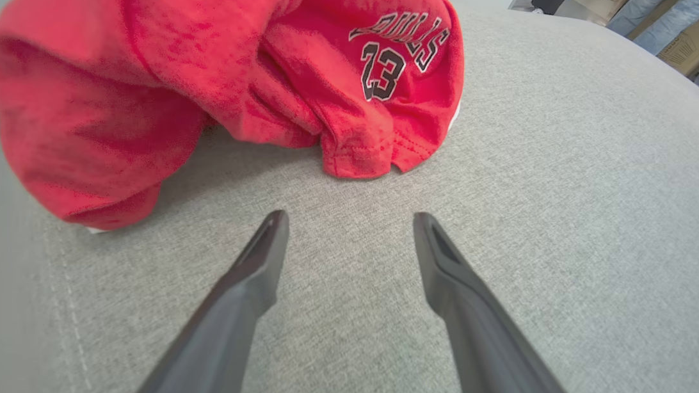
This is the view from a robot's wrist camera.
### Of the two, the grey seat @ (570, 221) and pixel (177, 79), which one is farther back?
the grey seat @ (570, 221)

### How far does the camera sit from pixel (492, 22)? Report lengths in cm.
37.4 centimetres

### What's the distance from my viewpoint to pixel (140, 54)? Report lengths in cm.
8.3 centimetres

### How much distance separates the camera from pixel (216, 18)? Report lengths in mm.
86 millimetres

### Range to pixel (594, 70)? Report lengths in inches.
14.4 inches

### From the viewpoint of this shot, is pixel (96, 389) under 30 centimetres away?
yes

